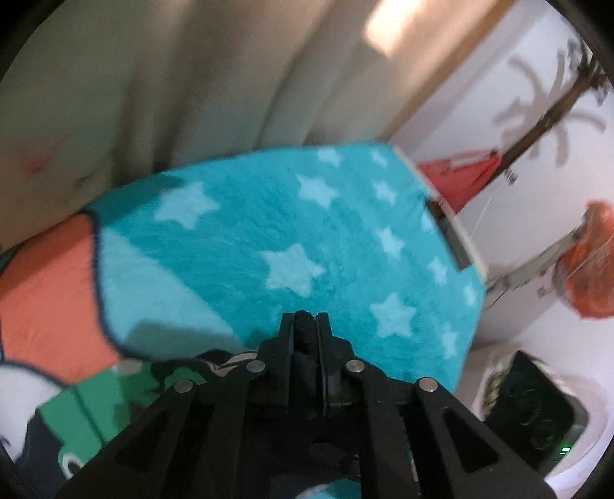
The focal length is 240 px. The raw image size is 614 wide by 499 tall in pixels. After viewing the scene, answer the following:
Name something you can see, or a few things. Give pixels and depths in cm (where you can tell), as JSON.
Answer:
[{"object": "coat stand", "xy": [537, 127]}, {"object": "red bag", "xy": [461, 180], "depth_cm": 55.6}, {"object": "orange bag", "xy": [591, 261]}]

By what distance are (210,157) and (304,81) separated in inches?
5.33

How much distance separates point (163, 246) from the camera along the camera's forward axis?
166 millimetres

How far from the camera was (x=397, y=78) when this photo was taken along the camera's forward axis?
0.943ft

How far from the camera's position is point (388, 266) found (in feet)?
0.91

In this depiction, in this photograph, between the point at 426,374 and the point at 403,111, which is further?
the point at 403,111

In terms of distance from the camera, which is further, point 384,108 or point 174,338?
point 384,108

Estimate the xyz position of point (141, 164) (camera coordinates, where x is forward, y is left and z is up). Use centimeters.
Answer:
(18.5, 16.6, 9.5)

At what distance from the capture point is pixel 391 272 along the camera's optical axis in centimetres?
27.4

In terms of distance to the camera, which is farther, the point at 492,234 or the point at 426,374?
the point at 492,234

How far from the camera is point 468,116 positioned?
0.63 m

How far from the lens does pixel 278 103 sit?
21.9cm

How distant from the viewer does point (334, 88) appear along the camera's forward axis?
0.835ft

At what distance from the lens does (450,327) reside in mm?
285

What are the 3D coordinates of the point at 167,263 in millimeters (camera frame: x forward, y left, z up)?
(162, 108, -4)

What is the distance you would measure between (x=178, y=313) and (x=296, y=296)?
10.0 cm

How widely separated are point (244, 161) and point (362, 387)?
0.831ft

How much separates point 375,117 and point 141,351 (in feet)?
1.58
